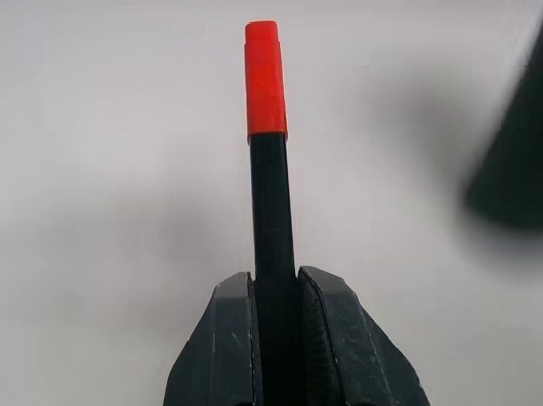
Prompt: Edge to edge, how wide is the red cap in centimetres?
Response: 1.1 cm wide.

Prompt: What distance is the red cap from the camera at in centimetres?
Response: Roughly 11.2 cm.

